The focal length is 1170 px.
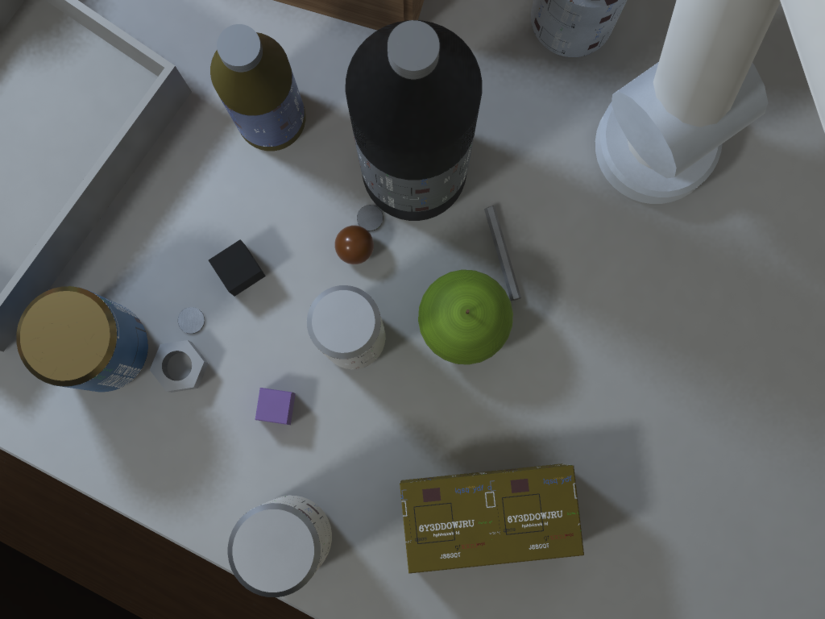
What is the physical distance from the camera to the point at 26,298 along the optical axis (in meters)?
0.940

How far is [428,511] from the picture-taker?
881 millimetres

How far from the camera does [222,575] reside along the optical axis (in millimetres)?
1619

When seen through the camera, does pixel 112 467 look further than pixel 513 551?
Yes

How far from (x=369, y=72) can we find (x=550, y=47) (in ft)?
1.003

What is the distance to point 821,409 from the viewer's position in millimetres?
960

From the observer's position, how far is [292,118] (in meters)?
0.931

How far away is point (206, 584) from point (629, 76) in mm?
971

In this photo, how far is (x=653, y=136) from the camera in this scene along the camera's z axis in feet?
2.748

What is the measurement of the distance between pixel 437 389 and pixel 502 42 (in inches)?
11.78

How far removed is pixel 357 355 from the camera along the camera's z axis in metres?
0.835

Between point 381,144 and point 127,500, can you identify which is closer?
point 381,144

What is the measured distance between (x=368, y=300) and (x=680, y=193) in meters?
0.285

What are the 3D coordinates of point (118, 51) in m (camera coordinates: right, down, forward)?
(-0.248, -0.218, 0.992)

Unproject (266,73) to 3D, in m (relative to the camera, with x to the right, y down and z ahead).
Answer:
(-0.104, -0.168, 0.837)

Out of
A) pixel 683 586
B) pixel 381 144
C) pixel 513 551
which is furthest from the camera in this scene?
pixel 683 586

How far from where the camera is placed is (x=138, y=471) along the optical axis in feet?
3.136

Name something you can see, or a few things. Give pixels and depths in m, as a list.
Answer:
- bottle [413, 116]: 0.719 m
